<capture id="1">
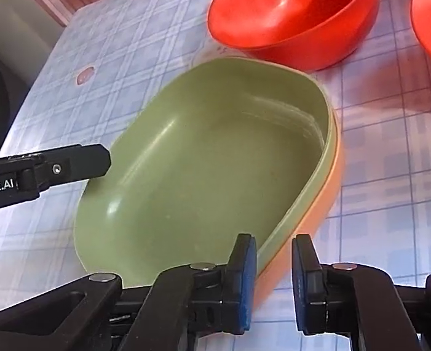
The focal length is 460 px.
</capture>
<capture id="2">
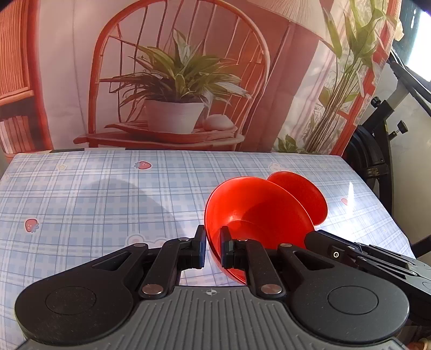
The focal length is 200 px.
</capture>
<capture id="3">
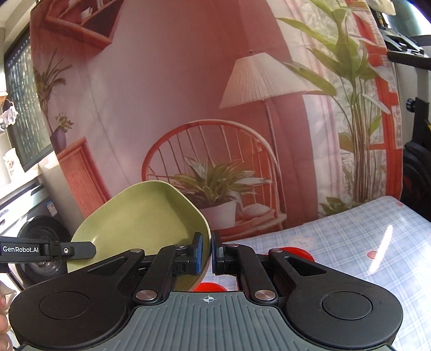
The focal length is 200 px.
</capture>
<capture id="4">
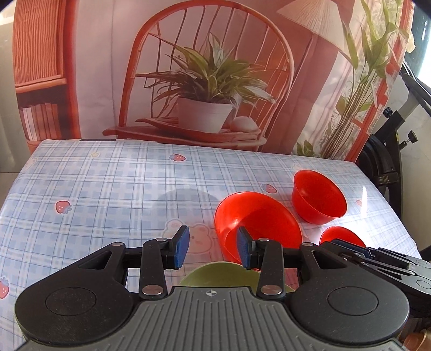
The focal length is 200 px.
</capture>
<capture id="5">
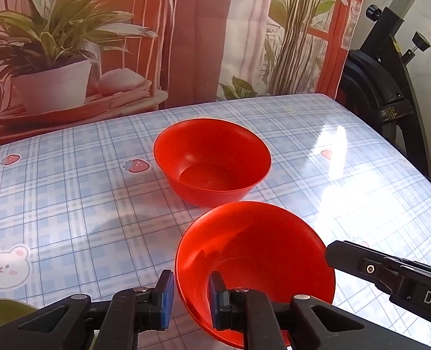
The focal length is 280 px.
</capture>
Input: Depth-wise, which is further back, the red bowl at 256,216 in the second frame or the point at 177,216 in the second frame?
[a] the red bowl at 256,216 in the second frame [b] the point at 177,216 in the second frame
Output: b
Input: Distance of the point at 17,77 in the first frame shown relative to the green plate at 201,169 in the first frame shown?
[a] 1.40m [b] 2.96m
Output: a
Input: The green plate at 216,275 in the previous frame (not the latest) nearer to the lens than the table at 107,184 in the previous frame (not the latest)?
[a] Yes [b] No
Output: a
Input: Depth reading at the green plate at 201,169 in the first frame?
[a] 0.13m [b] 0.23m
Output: b
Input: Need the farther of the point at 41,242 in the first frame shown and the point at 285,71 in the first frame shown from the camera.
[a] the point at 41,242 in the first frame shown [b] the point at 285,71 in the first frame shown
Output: a
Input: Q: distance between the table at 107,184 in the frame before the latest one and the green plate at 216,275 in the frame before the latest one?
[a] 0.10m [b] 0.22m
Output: b
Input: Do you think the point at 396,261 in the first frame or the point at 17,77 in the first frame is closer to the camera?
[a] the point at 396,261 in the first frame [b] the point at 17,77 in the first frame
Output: a
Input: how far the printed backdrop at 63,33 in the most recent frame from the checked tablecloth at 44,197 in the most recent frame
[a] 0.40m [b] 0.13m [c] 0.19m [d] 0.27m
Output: d
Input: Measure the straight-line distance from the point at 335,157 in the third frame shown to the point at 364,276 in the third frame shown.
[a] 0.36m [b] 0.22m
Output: a
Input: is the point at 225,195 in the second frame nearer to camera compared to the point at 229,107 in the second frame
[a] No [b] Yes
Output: b
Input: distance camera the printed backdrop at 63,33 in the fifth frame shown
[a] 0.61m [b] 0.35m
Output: b
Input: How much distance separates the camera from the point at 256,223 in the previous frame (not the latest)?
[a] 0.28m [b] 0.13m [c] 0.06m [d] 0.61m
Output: a
